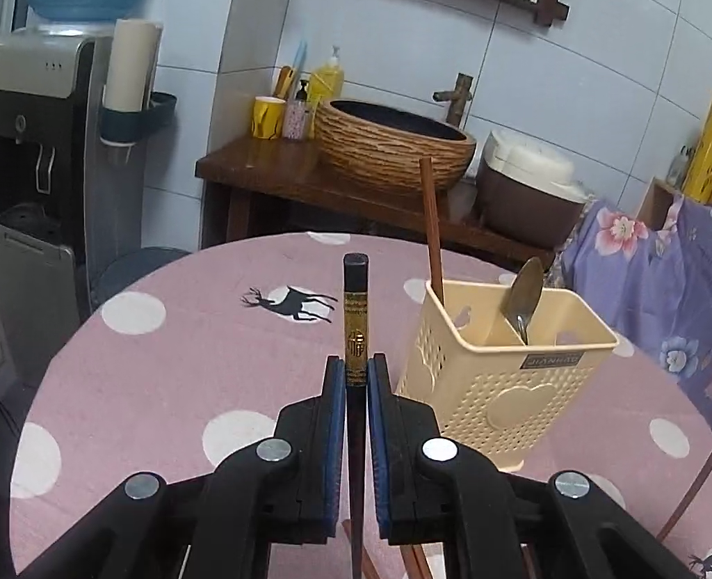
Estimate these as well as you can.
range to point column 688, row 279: 0.892m
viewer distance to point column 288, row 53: 1.100m
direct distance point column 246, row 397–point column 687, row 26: 1.577m
